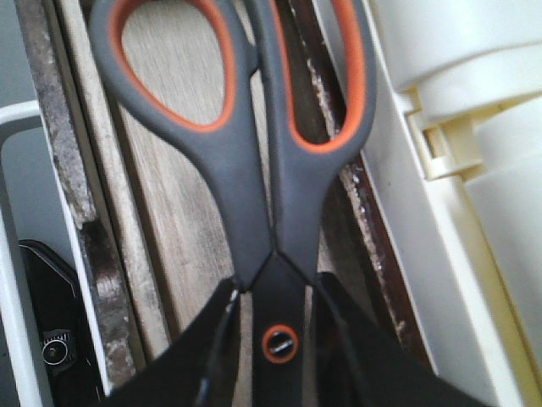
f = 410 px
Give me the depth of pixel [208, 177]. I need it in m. 0.101 m
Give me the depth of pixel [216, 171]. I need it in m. 0.101 m
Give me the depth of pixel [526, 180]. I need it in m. 0.096 m
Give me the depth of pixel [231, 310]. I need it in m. 0.098 m
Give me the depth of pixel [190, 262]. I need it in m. 0.209 m
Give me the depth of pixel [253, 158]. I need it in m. 0.104 m
